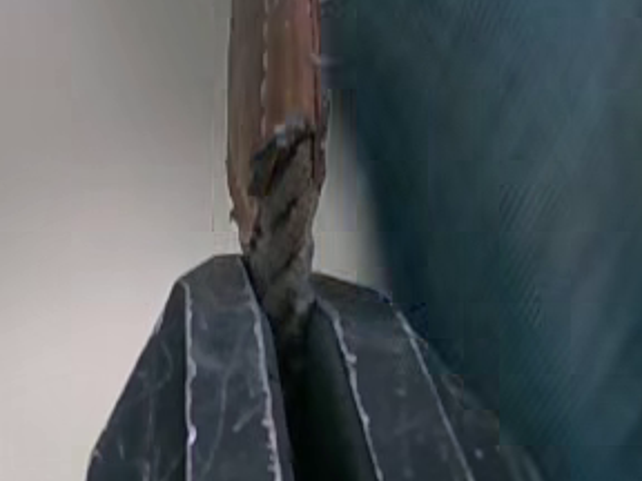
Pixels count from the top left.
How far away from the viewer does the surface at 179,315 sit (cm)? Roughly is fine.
8cm
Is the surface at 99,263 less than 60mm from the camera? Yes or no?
no
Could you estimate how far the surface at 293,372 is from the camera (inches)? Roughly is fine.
3in
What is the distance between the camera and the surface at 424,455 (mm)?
65mm
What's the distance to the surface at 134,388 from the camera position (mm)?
71mm
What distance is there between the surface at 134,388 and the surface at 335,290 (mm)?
22mm
